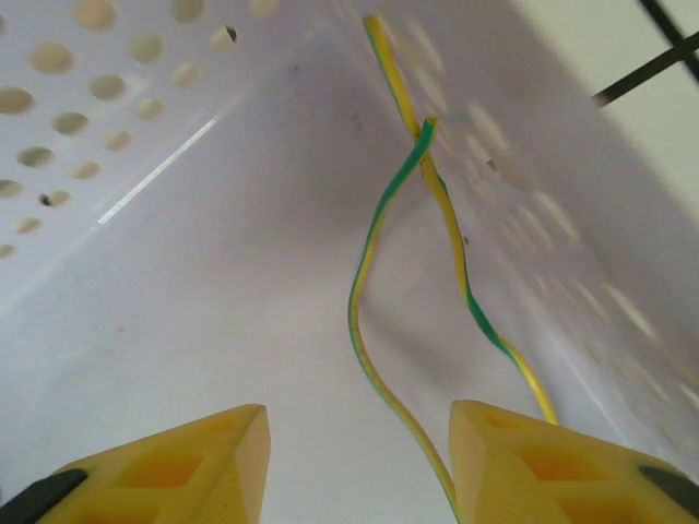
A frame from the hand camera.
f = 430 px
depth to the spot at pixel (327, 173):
13.1cm
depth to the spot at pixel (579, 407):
11.2cm
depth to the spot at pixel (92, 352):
15.7cm
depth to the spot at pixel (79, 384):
15.9cm
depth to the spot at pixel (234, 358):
14.2cm
